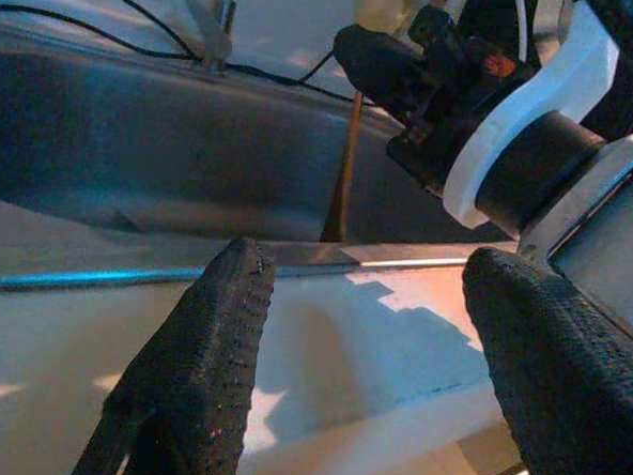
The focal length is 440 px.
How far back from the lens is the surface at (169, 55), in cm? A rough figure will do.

Around 52 centimeters.

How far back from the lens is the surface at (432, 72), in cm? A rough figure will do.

Around 16 centimeters.

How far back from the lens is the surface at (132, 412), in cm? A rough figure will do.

Around 6 centimeters.

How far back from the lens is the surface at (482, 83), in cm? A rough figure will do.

Around 15 centimeters.

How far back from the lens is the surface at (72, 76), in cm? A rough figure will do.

Around 41 centimeters.

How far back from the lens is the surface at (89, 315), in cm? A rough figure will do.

Around 11 centimeters.

